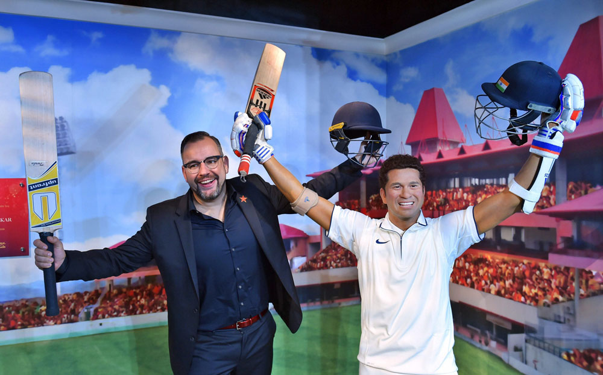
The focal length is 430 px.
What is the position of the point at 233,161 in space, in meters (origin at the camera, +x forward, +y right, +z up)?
(3.29, -0.52, 0.20)

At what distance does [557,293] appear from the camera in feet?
7.96

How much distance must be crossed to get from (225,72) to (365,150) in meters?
1.31

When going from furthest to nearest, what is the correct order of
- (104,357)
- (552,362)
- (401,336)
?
(104,357)
(552,362)
(401,336)

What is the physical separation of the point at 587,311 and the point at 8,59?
12.0ft

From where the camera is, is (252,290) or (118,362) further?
(118,362)

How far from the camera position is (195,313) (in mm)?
2221

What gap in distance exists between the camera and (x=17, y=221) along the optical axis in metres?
2.74

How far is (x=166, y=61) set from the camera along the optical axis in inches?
121

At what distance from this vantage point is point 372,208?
372 cm

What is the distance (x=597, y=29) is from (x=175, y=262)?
8.18 feet

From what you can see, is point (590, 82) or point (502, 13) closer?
point (590, 82)

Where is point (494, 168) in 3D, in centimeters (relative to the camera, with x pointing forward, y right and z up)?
(279, 124, 12)

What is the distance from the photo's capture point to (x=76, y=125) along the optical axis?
287cm

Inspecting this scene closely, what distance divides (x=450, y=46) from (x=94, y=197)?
2.69 meters

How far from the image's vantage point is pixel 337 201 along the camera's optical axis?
3615 mm

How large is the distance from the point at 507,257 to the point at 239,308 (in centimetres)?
169

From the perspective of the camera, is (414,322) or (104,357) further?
(104,357)

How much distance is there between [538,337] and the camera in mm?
2529

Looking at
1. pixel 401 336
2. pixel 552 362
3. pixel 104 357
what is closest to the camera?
pixel 401 336

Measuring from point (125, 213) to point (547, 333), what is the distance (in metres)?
2.76

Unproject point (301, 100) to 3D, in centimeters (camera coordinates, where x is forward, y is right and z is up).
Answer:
(348, 0, 70)

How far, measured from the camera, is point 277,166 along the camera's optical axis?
2.23m
